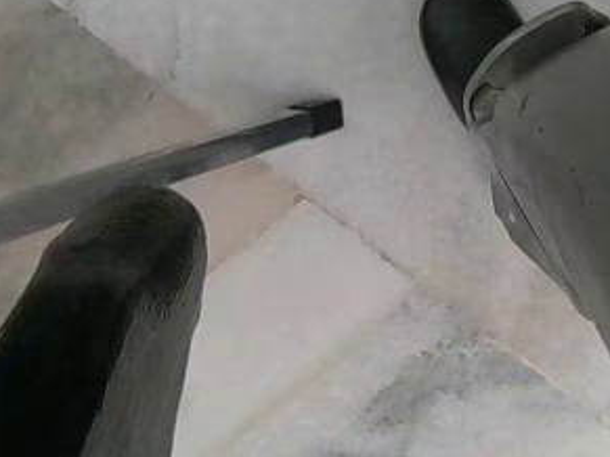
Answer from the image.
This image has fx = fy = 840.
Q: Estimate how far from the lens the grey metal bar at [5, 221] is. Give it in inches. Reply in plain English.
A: Around 16.3 inches.
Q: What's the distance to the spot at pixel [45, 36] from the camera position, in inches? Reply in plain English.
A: Approximately 23.3 inches.
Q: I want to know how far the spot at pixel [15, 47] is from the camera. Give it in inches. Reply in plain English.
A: Somewhere near 23.5 inches.
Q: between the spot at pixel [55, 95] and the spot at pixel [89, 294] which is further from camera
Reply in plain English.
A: That would be the spot at pixel [55, 95].
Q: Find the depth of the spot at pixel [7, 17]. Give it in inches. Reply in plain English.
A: Estimated at 23.2 inches.
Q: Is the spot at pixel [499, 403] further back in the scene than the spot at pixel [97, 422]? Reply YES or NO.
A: YES
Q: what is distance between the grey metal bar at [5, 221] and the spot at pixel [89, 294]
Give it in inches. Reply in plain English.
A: ~14.2 inches
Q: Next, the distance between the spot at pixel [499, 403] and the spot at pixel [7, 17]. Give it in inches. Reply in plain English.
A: Best guess: 18.2 inches.
